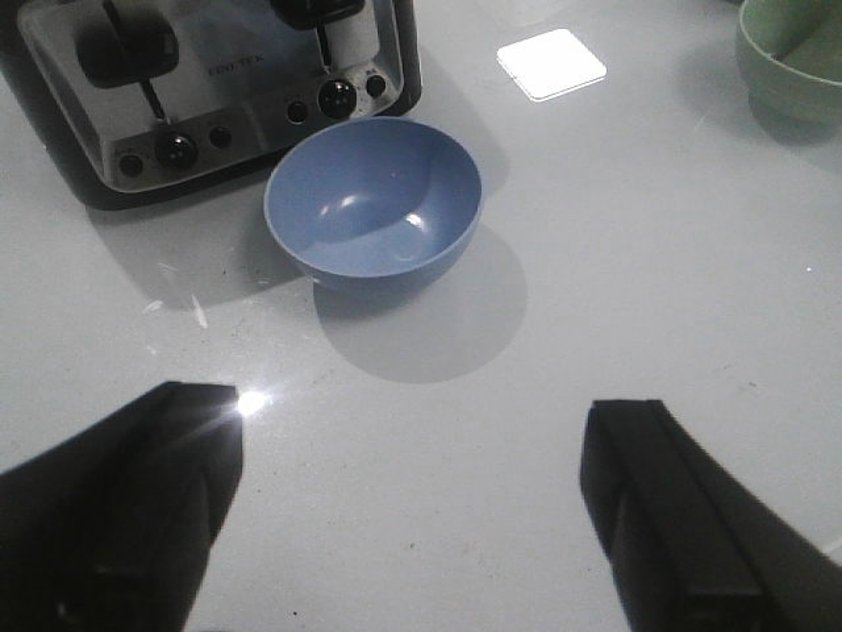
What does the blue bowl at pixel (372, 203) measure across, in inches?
approx. 5.1 in

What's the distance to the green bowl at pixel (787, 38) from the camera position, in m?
approx. 0.523 m

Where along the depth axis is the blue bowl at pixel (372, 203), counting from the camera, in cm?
approx. 45.2 cm

